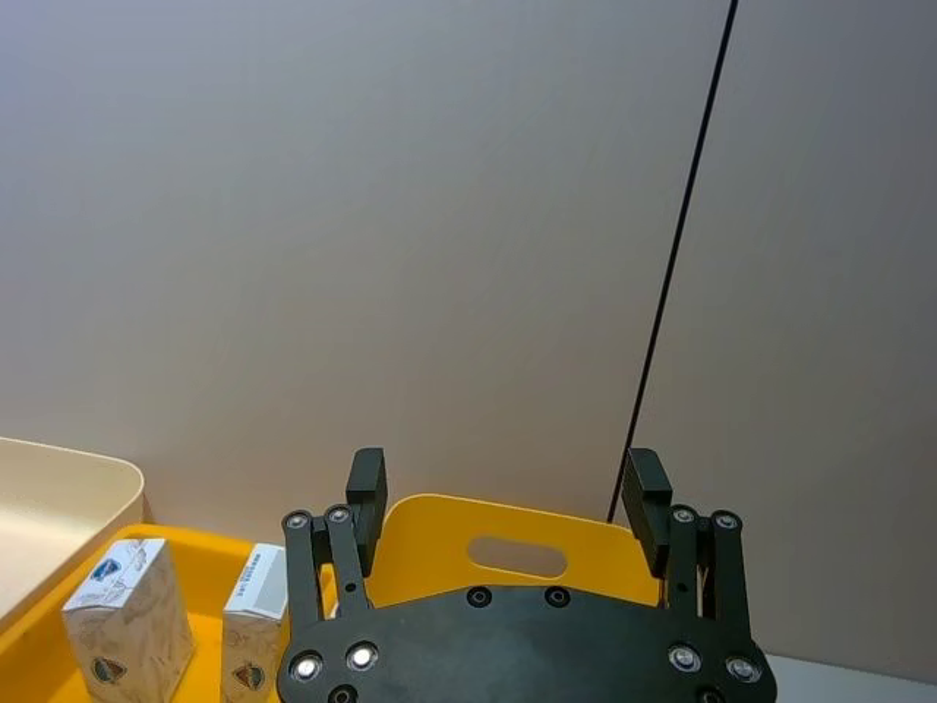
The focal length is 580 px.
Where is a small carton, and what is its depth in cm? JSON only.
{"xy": [125, 615], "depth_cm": 33.2}
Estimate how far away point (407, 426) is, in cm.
46.2
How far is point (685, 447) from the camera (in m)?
0.44
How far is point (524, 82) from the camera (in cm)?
36.7
